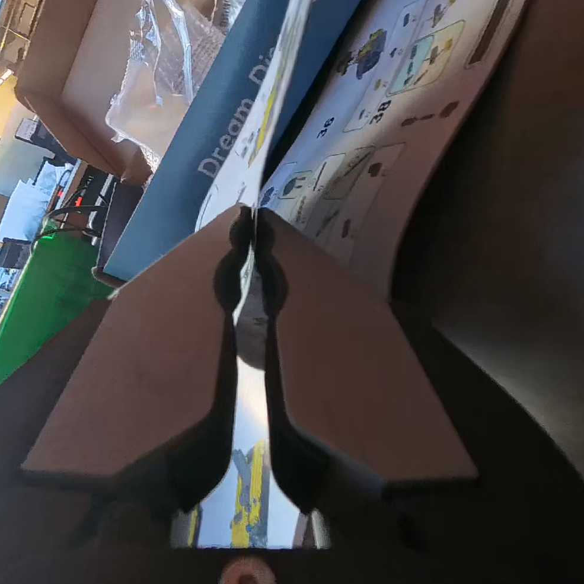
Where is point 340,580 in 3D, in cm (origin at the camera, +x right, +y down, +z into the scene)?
(0.5, 3.0, 5.4)

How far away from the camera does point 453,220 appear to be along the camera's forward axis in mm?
156

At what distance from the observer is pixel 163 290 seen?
96 millimetres

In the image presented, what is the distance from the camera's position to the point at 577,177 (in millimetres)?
127

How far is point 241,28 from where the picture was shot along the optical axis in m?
0.236

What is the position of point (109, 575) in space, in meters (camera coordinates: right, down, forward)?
(-0.020, 0.030, 0.052)

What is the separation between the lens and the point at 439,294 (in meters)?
0.151

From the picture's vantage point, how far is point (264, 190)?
0.863 feet

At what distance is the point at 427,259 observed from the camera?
16.0 centimetres

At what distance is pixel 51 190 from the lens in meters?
4.540

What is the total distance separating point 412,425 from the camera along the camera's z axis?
0.246 ft
